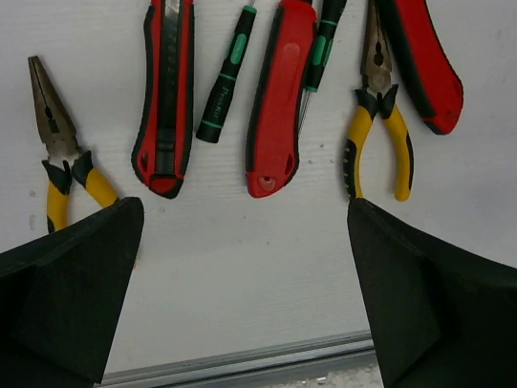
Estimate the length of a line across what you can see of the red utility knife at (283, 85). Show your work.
Actual size ~ 3.0 cm
Edge pixels: (259, 82), (301, 88)
Size in the image = sqrt((301 - 259)**2 + (88 - 82)**2) = 42 px
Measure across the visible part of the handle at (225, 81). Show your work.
Actual size ~ 9.6 cm
Edge pixels: (206, 140), (251, 6)
Size in the image = sqrt((251 - 206)**2 + (140 - 6)**2) = 141 px
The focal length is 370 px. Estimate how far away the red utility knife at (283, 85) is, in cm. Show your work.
Distance = focal length * actual size / size in the image = 370 * 3.0 / 42 = 26.4 cm
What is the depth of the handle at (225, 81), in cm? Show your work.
Distance = focal length * actual size / size in the image = 370 * 9.6 / 141 = 25.2 cm
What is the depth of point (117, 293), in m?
0.12
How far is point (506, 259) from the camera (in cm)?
36.4
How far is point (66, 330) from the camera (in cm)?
9.1
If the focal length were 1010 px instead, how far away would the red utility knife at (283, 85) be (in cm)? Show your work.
Distance = focal length * actual size / size in the image = 1010 * 3.0 / 42 = 72.1 cm
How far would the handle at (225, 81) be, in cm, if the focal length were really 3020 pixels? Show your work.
Distance = focal length * actual size / size in the image = 3020 * 9.6 / 141 = 205.6 cm
